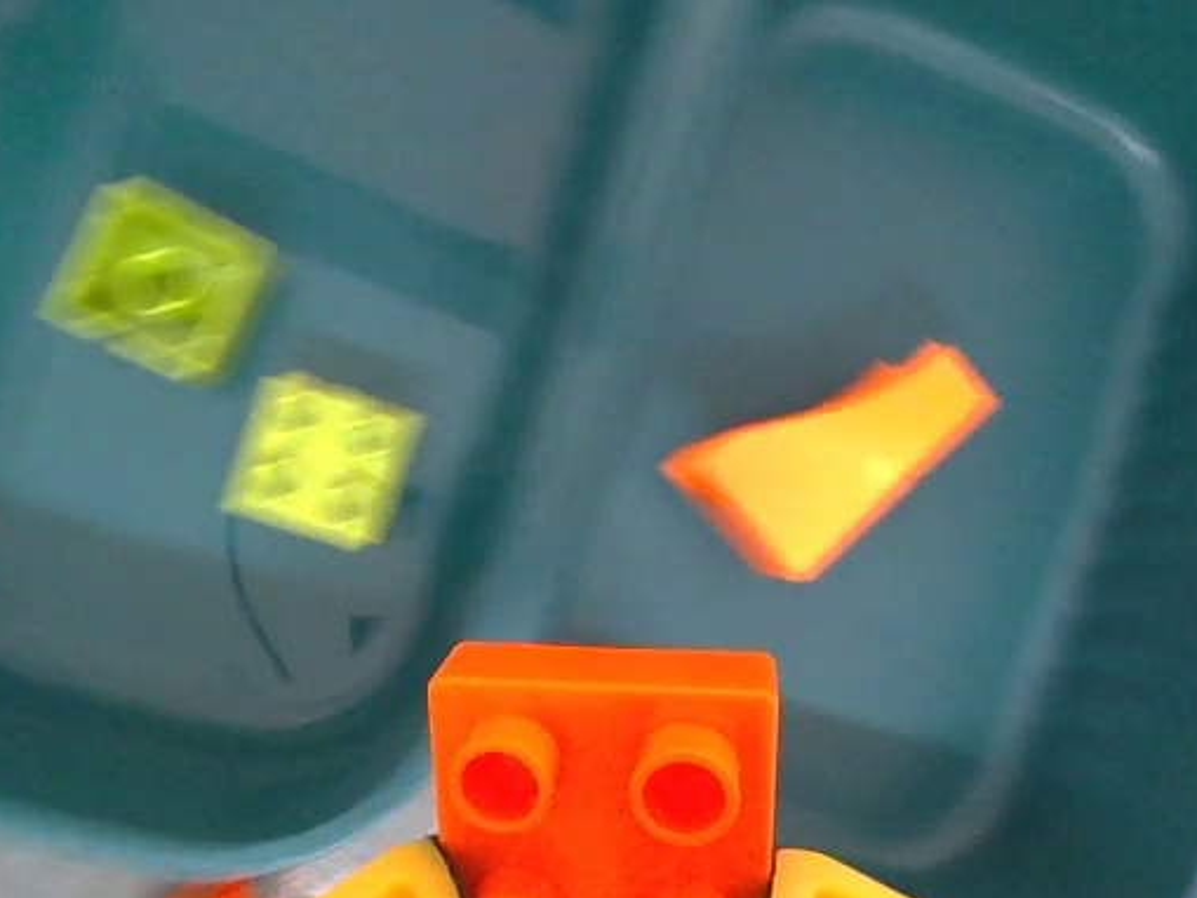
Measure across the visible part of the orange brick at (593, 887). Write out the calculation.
Actual span ≈ 2.7 cm
Opposite edges: (464, 883), (763, 893)
Span in the image = √((763 - 464)² + (893 - 883)²) = 299 px
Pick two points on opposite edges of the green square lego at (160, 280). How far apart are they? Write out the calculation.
Actual span ≈ 3.6 cm
Opposite edges: (126, 355), (195, 206)
Span in the image = √((195 - 126)² + (355 - 206)²) = 164 px
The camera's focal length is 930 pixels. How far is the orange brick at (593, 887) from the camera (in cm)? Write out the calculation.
Depth = focal length · actual span / span in the image = 930 · 2.7 / 299 = 8.4 cm
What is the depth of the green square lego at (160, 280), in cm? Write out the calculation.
Depth = focal length · actual span / span in the image = 930 · 3.6 / 164 = 20.4 cm
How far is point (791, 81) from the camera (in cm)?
23.8
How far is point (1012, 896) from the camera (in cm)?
22.9
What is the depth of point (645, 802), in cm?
7.8
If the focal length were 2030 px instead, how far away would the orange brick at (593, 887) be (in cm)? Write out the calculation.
Depth = focal length · actual span / span in the image = 2030 · 2.7 / 299 = 18.3 cm
